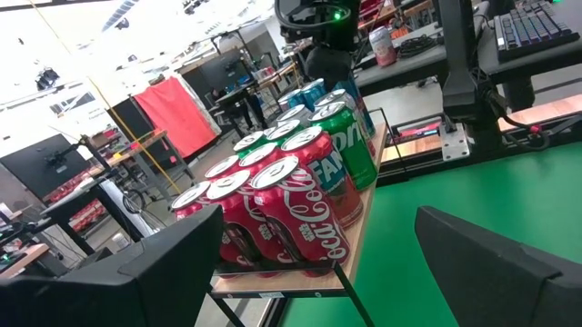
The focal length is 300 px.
remaining end effector advance to the green can near x=334, y=117 (mm) = 278
the red Coca-Cola can near x=292, y=200 fingertip range (mm) = 162
distance from fingertips to the silver lid near x=227, y=184 (mm) = 226
